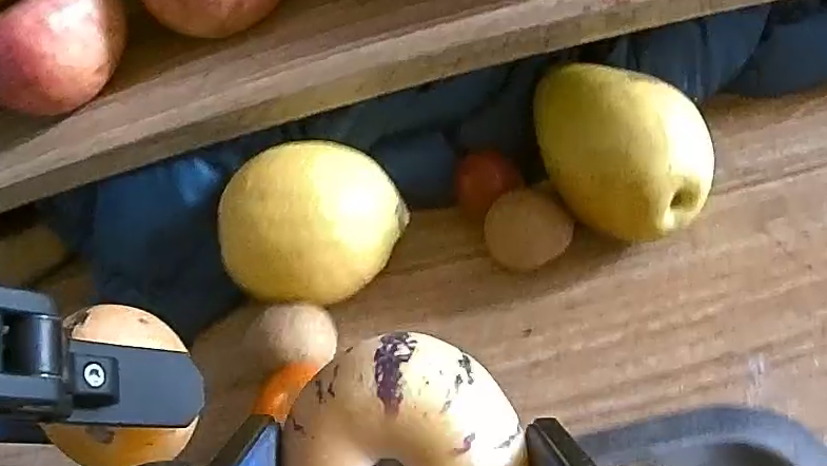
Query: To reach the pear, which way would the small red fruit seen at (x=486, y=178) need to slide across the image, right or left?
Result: right
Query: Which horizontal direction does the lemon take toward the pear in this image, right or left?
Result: right
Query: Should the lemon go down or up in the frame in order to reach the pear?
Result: up
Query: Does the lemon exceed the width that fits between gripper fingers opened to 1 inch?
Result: yes
